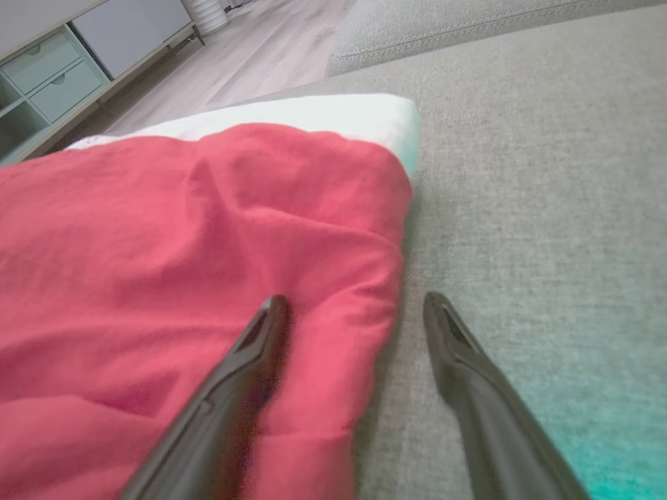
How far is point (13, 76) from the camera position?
160.7 centimetres

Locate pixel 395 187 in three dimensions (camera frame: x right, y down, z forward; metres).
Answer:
(0.019, -0.019, 0.104)

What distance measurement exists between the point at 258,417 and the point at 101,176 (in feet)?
0.351

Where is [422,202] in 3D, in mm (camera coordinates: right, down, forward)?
(33, -17, 127)

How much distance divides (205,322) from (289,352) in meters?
0.028

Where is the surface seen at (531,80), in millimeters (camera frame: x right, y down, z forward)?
(93, -79, 161)

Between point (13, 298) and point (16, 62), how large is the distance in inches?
87.05

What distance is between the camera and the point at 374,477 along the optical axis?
0.075 metres

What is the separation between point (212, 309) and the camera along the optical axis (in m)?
0.105

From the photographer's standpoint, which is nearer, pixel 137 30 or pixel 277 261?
pixel 277 261

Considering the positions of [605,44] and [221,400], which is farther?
[605,44]

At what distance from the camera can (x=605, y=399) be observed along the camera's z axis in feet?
0.223

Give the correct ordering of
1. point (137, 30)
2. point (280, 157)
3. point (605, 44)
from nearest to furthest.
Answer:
point (280, 157), point (605, 44), point (137, 30)

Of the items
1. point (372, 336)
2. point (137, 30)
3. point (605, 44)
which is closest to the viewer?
point (372, 336)

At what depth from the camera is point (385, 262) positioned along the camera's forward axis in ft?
0.312

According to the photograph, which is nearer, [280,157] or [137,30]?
[280,157]

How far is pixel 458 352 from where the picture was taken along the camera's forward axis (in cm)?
7.8

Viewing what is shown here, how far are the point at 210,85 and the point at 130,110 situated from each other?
0.609 meters

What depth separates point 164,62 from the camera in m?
2.760

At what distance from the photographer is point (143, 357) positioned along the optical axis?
9.4 cm

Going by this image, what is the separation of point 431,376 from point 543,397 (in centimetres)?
2.6

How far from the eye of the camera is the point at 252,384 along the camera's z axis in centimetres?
7.9

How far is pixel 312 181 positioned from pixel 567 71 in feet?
0.462
